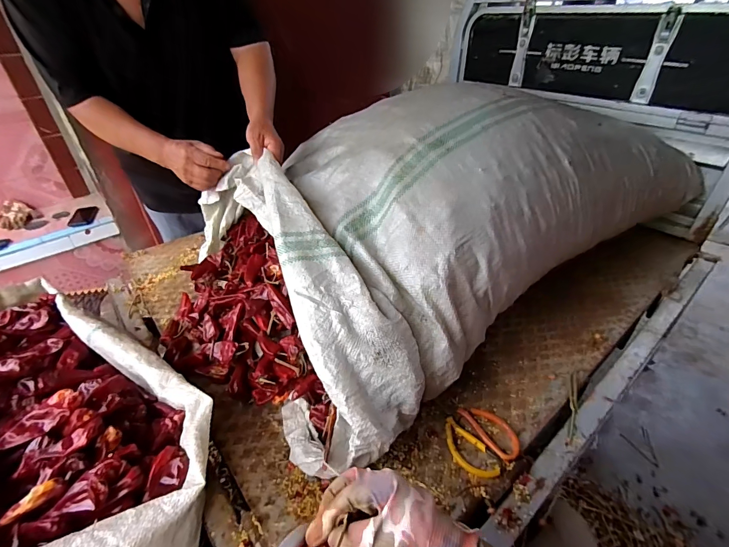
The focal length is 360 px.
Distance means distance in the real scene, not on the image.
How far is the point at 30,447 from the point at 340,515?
15.49 inches

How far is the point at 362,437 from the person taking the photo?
438 millimetres

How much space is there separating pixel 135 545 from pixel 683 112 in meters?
1.158

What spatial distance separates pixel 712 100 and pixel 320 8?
95.9 centimetres

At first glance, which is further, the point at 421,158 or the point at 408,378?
the point at 421,158

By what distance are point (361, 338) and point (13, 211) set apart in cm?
158.3

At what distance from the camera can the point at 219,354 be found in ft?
2.029

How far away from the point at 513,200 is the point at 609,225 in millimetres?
291

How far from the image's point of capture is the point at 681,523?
821 millimetres

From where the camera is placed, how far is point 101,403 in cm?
49.0

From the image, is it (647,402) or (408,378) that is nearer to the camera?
(408,378)

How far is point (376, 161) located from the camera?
2.081 feet

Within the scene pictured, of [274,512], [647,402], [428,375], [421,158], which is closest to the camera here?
[274,512]

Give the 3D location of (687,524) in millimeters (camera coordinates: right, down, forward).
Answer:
(729, 566, 817)

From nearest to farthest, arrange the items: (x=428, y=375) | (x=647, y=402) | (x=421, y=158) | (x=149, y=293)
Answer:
(x=428, y=375), (x=421, y=158), (x=149, y=293), (x=647, y=402)

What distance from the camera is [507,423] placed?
0.544 metres

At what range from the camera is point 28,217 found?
131.4 centimetres

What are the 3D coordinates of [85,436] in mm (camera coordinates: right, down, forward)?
(-320, 187, 415)

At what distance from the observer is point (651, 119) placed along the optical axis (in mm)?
828

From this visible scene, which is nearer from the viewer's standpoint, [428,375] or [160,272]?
[428,375]

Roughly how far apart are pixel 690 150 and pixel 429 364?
2.573 feet

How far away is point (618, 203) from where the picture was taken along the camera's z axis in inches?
28.25

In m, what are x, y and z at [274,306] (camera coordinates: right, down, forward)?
(-0.157, 0.058, 0.626)
